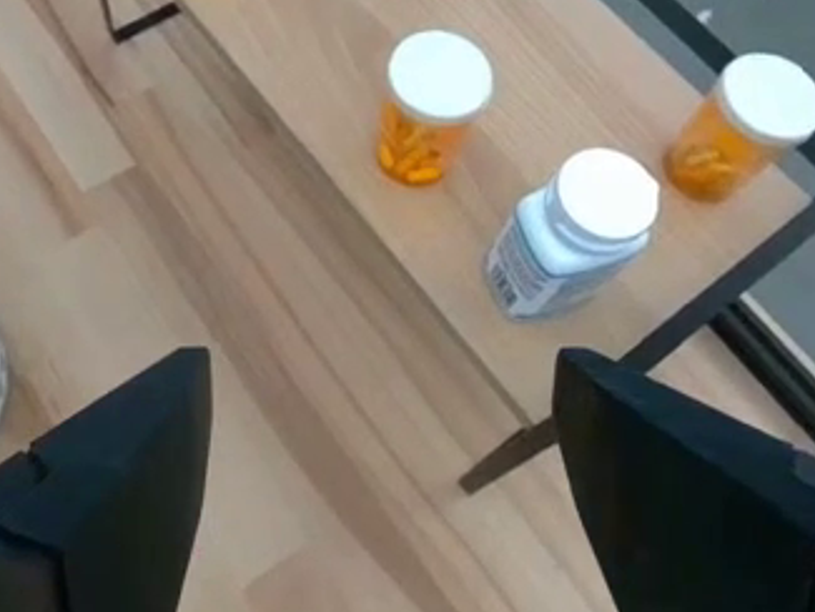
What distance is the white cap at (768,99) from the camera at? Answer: 35.5 cm.
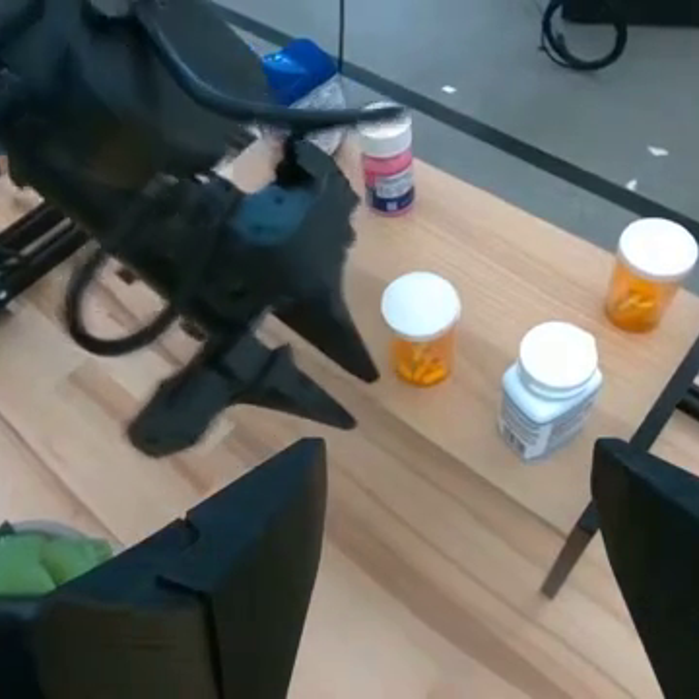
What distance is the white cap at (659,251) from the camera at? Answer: 37.6 cm.
